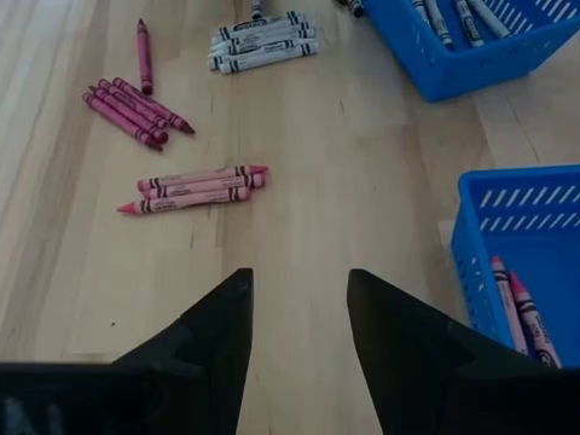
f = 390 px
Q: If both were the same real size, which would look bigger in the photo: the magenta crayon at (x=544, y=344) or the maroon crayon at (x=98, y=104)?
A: The magenta crayon.
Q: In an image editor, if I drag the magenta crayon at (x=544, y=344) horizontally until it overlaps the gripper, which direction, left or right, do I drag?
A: Left.
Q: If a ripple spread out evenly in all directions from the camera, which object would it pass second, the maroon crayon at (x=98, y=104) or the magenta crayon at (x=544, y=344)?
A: The maroon crayon.
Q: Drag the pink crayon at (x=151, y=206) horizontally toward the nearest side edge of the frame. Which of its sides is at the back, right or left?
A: Right.
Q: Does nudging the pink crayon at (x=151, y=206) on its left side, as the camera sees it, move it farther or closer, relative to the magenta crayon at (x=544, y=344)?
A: Closer.
